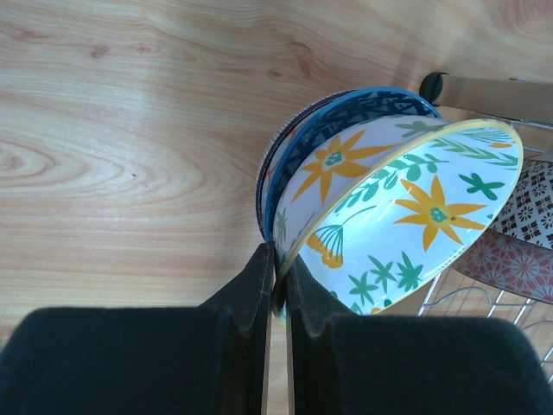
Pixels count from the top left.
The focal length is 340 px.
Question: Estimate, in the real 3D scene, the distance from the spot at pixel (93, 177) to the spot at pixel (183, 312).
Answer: Measured in 3D, the distance from the spot at pixel (93, 177) to the spot at pixel (183, 312) is 7.7 in.

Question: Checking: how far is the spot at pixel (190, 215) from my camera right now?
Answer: The spot at pixel (190, 215) has a depth from the camera of 9.0 in.

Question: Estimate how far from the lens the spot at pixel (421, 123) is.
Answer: The z-distance from the camera to the spot at pixel (421, 123) is 4.5 in.

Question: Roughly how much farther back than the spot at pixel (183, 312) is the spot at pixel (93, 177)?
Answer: The range offset of the spot at pixel (93, 177) beyond the spot at pixel (183, 312) is 6.5 in.

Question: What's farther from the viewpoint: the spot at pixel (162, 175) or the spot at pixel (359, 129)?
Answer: Between the spot at pixel (162, 175) and the spot at pixel (359, 129), the more distant from the lens is the spot at pixel (162, 175).

